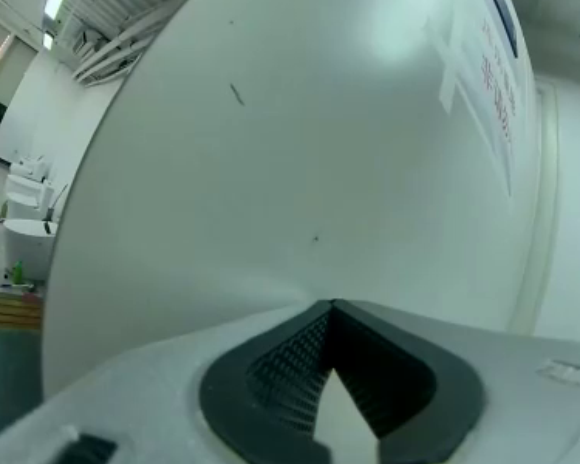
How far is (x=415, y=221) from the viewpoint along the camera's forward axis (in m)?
0.133

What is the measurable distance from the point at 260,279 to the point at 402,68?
0.431ft

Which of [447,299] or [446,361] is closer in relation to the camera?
[446,361]

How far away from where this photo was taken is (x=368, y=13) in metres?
0.081

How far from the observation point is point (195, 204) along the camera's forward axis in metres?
0.070

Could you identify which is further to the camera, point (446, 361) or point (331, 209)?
point (331, 209)

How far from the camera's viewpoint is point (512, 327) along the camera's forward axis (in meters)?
0.509

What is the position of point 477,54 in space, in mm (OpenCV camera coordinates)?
(191, -178, 150)

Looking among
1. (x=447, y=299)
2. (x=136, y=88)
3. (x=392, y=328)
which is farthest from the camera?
(x=447, y=299)

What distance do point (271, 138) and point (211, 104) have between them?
23 mm

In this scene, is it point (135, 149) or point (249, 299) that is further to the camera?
point (249, 299)

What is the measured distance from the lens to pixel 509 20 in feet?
0.724

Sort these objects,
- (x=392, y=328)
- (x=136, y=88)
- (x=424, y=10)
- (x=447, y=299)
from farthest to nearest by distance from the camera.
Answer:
1. (x=447, y=299)
2. (x=424, y=10)
3. (x=392, y=328)
4. (x=136, y=88)

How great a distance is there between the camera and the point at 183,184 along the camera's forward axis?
6.6cm

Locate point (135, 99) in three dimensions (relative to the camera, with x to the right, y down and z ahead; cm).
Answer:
(-4.4, -3.5, 5.3)

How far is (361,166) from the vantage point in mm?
100

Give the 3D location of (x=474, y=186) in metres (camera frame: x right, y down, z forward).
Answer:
(0.175, -0.038, 0.179)

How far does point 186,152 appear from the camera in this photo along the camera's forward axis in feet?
0.212

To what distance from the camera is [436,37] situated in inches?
4.42

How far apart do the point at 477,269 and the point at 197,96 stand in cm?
31.3

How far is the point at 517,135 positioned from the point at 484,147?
0.759 feet

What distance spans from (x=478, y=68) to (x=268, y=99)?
0.245 meters
